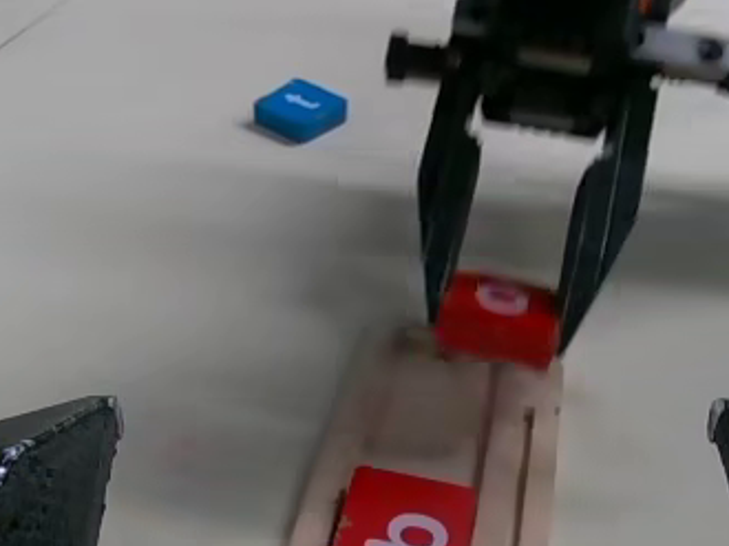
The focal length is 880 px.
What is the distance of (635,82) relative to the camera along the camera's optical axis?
9.28 inches

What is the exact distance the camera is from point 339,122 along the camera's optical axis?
1.385 feet

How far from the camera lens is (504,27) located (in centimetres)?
21.9

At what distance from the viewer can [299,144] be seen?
16.09 inches

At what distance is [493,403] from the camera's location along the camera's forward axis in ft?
0.881

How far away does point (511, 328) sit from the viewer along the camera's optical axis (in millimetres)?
242

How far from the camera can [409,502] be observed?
0.229 metres

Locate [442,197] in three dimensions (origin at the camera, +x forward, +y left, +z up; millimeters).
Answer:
(250, -22, 21)

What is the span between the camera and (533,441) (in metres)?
0.255

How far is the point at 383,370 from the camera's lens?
0.913 ft

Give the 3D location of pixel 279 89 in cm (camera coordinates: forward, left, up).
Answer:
(42.4, 4.0, 8.7)

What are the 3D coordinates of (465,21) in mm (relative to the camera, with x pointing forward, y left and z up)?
(226, -25, 63)
